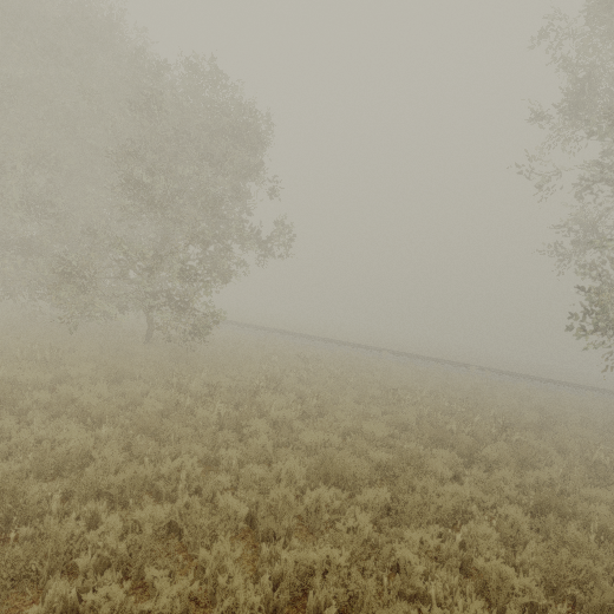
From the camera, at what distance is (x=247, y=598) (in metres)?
3.90

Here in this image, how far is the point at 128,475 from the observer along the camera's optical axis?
5576 millimetres

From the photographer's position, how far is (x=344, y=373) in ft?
56.3

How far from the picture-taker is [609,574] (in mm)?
5601

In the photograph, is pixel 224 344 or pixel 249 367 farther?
pixel 224 344

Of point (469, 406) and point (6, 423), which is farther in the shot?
point (469, 406)

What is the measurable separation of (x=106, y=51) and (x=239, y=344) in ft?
46.3

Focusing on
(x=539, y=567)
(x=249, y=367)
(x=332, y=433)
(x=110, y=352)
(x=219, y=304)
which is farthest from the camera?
(x=219, y=304)

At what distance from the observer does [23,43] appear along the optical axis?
577 inches

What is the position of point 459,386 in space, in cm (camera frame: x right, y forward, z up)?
(793, 1962, -410)

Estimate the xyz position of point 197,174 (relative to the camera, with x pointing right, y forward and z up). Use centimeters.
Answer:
(-412, 1418, 504)

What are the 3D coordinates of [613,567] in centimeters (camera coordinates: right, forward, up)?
(456, 569, -387)

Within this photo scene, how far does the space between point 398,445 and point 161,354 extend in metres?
10.3

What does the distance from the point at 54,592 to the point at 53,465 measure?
2481 mm

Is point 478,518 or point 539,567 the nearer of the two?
point 539,567

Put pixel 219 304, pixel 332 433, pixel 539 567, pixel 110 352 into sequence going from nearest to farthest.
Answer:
pixel 539 567 → pixel 332 433 → pixel 110 352 → pixel 219 304

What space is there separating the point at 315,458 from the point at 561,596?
4.21 m

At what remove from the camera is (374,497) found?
22.6 feet

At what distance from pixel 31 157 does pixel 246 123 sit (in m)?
7.61

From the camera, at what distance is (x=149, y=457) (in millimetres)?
6810

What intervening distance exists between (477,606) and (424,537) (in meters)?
1.13

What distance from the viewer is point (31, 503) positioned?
16.6ft

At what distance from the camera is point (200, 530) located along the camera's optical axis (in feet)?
16.0
